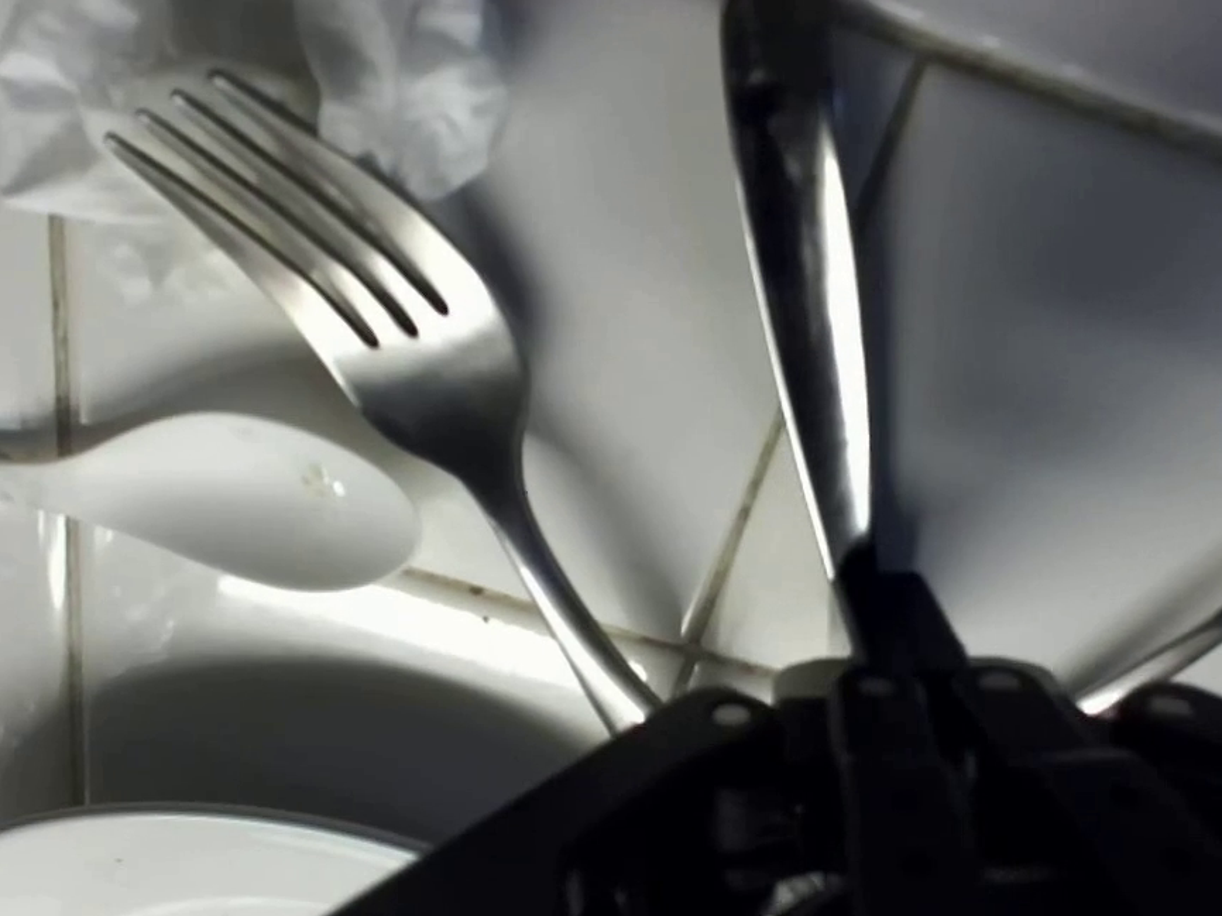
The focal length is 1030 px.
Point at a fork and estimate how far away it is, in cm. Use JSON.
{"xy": [330, 242], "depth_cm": 13.1}
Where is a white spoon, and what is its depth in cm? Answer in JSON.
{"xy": [230, 489], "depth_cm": 16.6}
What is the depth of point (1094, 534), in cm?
16.4
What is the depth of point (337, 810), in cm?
21.7
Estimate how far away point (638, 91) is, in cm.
13.5
